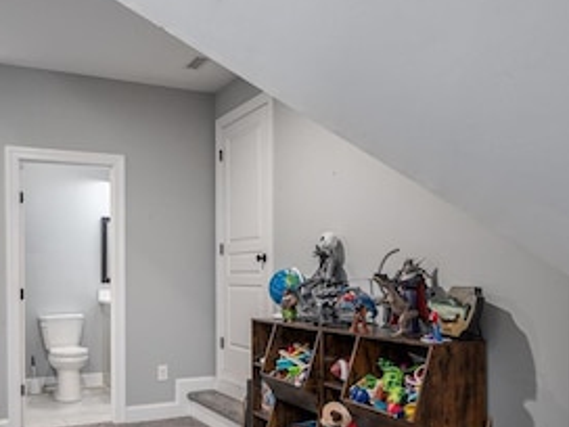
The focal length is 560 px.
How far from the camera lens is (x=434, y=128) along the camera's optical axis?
5.13 ft

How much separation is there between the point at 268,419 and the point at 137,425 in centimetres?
141

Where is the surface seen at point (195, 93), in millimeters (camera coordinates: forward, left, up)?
(4998, 809, 1029)

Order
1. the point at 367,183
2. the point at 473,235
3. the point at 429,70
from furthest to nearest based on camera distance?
the point at 367,183
the point at 473,235
the point at 429,70

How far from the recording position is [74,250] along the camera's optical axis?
231 inches

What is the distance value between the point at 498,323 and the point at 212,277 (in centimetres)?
284

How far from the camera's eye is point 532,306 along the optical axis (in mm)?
2386

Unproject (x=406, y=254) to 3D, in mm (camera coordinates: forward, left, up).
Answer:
(3014, -632, -234)

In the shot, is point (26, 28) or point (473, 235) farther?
point (26, 28)

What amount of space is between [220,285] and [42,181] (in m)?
2.45

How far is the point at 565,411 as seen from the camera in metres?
2.21

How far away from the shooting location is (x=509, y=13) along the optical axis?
1.17 m

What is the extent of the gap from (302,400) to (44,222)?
3.85 metres

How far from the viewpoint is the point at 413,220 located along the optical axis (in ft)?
9.81

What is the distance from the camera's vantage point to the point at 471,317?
246 centimetres

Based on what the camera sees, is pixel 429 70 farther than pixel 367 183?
No

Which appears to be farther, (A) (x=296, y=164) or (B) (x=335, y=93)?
(A) (x=296, y=164)

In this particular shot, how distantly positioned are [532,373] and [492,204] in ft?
3.40

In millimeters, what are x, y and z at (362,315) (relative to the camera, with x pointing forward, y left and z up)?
(2859, -390, -534)

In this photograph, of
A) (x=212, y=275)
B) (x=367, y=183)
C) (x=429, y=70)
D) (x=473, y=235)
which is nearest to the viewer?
(x=429, y=70)

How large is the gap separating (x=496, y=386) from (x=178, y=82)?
347 centimetres

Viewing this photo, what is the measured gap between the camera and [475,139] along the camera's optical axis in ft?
4.93

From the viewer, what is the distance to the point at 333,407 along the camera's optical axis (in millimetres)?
2794
